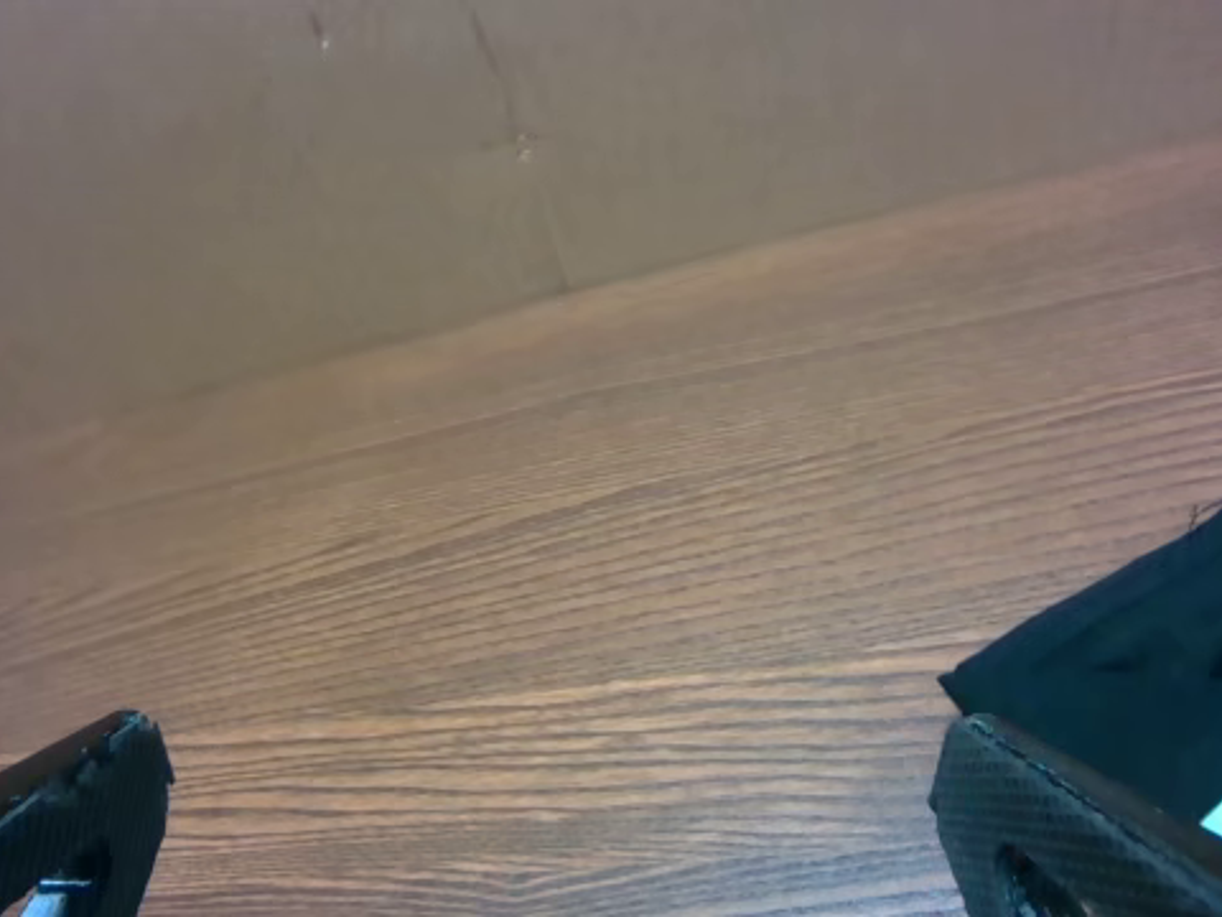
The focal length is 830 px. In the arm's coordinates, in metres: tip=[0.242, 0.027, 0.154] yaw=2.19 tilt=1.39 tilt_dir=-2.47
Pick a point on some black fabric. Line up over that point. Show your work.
Black fabric: at (1159, 676)
Spot straight below the gripper: below the image
Offset right in the image ~ 0.139 m
Offset up in the image ~ 0.104 m
Image right, in the arm's axes = (cos(yaw), sin(yaw)) = (cos(2.19), sin(2.19)) = (-0.580, 0.814)
Image up, in the arm's axes = (-sin(yaw), cos(yaw)) = (-0.814, -0.580)
Move = offset right * image right + offset up * image up = 0.139 * (-0.580, 0.814) + 0.104 * (-0.814, -0.580) = (-0.165, 0.053) m
Target = tip + move = (0.242, 0.027) + (-0.165, 0.053) = (0.077, 0.080) m
Distance to move = sqrt((-0.165)**2 + 0.053**2) = 0.173 m
Already lined up (within 0.02 m)? 0.173 >= 0.02, so no
